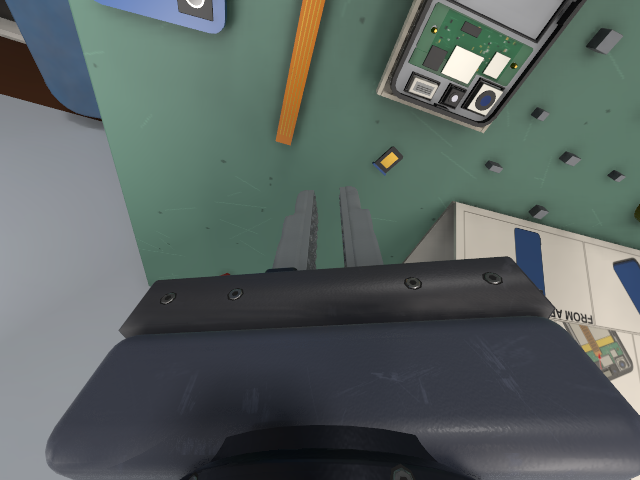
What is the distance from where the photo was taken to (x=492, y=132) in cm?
20.4

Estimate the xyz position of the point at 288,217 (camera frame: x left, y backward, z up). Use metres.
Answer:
(0.016, -0.132, 0.012)

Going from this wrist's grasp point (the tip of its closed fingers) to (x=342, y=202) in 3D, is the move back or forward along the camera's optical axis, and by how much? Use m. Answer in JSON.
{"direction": "back", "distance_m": 0.023}

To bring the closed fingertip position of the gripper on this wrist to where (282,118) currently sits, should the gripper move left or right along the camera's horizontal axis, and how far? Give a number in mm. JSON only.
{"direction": "left", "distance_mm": 33}

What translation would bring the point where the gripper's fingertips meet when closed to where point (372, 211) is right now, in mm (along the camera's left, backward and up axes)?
(-48, -99, 5)

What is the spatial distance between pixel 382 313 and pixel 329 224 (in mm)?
213

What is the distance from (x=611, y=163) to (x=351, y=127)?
9.08 inches

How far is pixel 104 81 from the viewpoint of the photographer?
0.588 ft

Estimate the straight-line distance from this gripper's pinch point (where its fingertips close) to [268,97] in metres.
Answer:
0.094

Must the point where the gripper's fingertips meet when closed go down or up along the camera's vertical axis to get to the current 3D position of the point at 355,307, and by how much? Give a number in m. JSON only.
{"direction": "down", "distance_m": 0.041}

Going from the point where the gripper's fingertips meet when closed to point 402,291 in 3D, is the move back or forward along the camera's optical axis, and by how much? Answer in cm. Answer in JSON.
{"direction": "back", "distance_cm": 9.4}

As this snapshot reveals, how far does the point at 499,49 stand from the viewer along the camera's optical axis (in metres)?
0.144

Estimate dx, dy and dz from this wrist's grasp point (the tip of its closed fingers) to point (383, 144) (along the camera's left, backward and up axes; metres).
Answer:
(-0.047, -0.049, 0.055)

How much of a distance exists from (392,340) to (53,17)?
724 mm

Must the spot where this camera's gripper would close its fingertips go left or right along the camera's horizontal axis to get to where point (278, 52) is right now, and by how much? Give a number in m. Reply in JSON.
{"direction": "left", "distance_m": 0.032}

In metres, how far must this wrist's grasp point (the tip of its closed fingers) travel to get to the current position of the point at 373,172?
0.088

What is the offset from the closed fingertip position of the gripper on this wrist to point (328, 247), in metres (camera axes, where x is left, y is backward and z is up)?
(-0.005, -0.137, -0.032)

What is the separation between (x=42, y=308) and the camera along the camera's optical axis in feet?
1.049

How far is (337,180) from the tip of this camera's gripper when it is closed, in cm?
8.0

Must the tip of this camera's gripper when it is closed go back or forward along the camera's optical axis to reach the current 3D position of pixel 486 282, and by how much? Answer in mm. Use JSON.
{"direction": "back", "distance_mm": 94}
